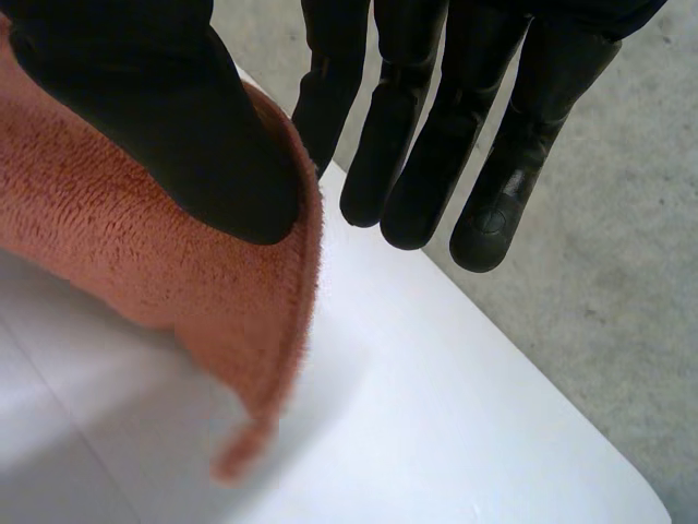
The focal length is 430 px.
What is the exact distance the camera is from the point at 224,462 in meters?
0.199

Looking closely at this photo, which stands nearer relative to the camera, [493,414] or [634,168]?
[493,414]

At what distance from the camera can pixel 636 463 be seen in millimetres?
584

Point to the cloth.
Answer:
[131,252]

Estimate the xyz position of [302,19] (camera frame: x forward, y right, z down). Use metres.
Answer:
(0.687, -0.068, -0.385)

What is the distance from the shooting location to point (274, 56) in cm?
71.9

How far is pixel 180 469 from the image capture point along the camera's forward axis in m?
0.191

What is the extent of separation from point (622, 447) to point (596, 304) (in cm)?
20.5

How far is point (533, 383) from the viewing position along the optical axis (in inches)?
22.01

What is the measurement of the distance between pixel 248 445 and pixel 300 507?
0.043 metres

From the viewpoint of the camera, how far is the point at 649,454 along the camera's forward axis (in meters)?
0.575

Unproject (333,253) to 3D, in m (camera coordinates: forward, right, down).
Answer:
(0.455, -0.013, -0.005)

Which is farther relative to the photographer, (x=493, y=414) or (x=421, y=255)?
(x=421, y=255)

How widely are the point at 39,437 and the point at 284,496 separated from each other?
0.114 meters

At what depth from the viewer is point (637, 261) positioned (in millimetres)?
544

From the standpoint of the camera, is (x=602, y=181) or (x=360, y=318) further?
(x=602, y=181)

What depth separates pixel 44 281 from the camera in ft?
0.704

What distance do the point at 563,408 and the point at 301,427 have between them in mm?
446
